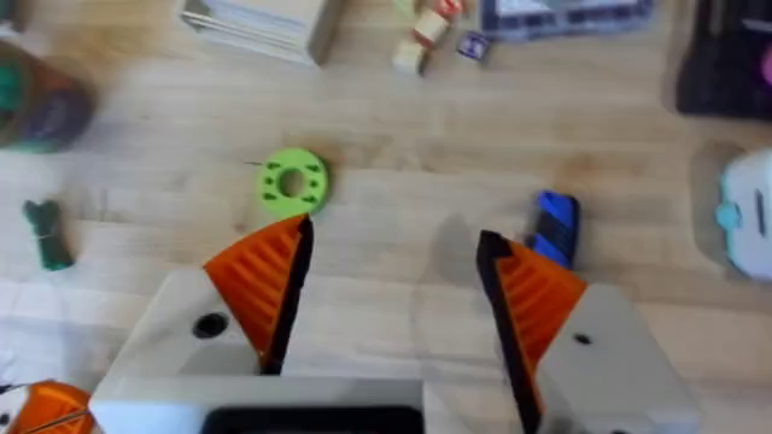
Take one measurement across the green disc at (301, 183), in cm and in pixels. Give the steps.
Actual span: about 9.0 cm
Edges: (257, 183), (328, 183)
Apparent span = 328 - 257 = 71 px
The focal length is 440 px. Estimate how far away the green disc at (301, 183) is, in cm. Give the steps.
Distance = focal length * actual span / apparent span = 440 * 9.0 / 71 = 55.8 cm
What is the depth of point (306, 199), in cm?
53.9
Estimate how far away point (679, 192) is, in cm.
49.0
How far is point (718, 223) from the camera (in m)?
0.482
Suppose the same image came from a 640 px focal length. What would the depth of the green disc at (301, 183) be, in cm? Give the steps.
Distance = focal length * actual span / apparent span = 640 * 9.0 / 71 = 81.1 cm
